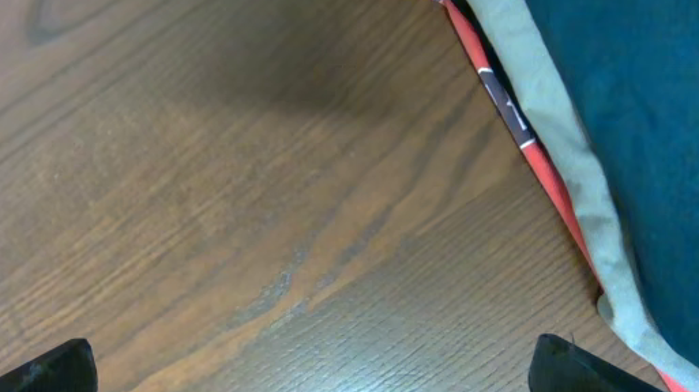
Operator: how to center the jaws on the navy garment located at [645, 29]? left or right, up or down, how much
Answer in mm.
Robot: right by 145 mm, up by 64 mm
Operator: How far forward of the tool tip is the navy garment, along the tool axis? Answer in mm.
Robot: 135 mm
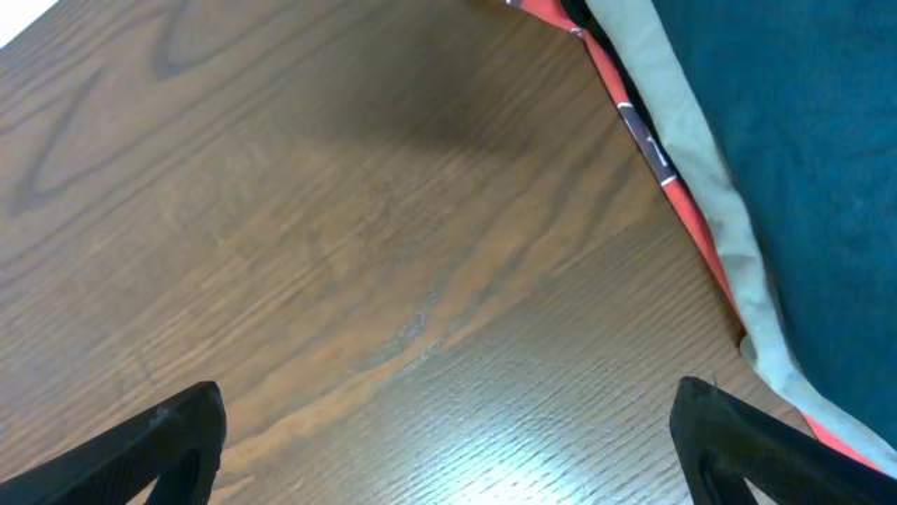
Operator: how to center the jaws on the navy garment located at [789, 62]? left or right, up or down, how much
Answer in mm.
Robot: right by 145 mm, up by 64 mm
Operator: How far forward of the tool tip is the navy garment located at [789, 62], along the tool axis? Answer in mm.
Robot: 135 mm
